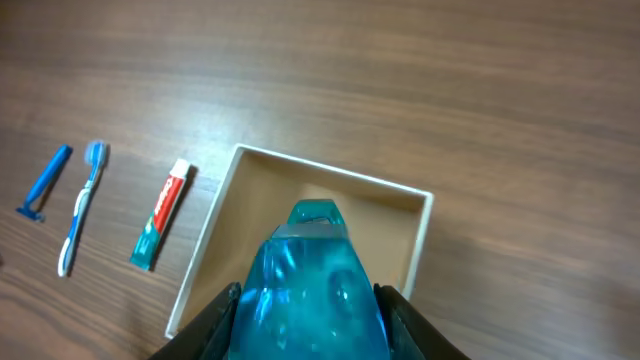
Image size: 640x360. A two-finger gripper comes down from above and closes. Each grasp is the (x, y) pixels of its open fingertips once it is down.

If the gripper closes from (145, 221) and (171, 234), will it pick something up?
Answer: Yes

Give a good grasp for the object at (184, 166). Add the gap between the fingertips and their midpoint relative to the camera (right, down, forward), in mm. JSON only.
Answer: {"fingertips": [[141, 214], [185, 221]], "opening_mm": 65, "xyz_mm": [-198, 50, 415]}

